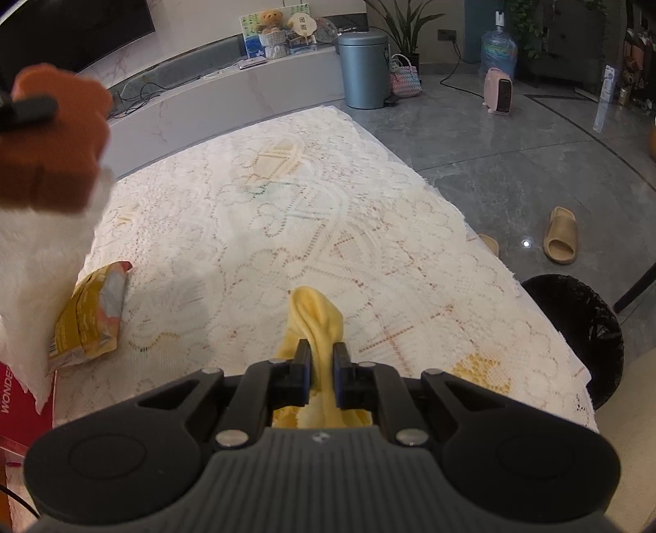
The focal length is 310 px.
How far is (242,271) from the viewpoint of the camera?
0.796 ft

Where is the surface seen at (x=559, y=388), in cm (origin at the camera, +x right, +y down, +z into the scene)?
(14.5, 6.9, 14.0)

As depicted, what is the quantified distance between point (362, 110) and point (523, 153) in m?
0.793

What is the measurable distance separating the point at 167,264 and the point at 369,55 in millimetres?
1382

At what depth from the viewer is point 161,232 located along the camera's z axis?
299 millimetres

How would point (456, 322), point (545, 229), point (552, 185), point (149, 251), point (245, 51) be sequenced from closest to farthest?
point (456, 322) < point (149, 251) < point (545, 229) < point (552, 185) < point (245, 51)

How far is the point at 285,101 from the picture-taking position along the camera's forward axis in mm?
1416

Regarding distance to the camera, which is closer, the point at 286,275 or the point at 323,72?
the point at 286,275

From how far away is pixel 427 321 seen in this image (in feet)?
0.618

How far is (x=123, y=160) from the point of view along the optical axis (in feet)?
4.341

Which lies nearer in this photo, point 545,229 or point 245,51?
point 545,229

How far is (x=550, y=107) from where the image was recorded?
133.7cm

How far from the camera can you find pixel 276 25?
3.924 ft

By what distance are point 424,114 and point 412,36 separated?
596mm

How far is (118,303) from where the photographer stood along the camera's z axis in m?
0.236

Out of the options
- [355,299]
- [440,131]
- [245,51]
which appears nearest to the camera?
[355,299]

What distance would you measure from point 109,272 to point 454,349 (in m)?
0.294

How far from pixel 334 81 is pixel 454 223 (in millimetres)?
1515

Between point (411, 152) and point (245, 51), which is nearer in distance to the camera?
point (411, 152)

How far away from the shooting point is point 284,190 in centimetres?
30.4

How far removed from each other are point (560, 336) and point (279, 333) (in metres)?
0.193

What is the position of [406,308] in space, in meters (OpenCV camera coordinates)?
(0.054, 0.022, 0.197)

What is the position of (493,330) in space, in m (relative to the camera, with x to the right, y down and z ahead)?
(0.109, 0.035, 0.175)
